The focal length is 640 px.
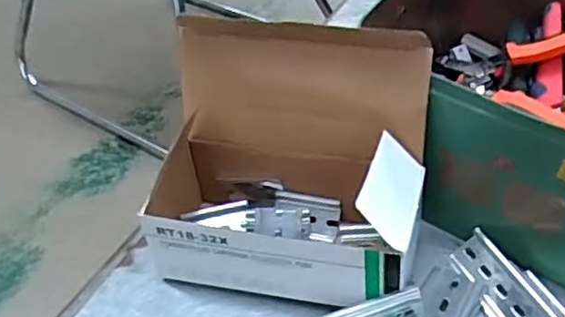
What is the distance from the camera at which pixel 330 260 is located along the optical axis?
0.42m

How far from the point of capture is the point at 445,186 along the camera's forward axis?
0.48 m

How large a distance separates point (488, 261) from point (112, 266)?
28.9 cm

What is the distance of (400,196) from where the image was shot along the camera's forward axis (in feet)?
1.37

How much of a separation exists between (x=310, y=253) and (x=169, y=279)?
127mm

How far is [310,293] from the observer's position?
452mm

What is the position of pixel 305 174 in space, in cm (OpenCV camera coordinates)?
(1.9, 1.3, 50.3)

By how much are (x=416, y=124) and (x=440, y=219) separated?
90mm

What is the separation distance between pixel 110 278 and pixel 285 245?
0.504 ft

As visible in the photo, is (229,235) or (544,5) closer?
(229,235)

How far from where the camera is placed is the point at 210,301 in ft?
1.56

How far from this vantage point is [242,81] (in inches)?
18.96

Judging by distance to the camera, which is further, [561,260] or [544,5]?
[544,5]

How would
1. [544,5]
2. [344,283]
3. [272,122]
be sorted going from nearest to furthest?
[344,283], [272,122], [544,5]

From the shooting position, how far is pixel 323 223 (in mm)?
504

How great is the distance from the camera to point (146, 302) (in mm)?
482

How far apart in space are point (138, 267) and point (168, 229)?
7.4cm

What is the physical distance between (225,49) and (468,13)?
0.863 feet

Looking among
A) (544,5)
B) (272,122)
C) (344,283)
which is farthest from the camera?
(544,5)

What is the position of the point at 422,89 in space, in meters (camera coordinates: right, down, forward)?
(0.095, -0.046, 0.435)

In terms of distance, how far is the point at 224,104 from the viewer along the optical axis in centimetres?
49.2

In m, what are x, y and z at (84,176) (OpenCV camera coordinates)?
(-0.374, 0.038, 1.266)

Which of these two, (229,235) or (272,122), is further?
(272,122)
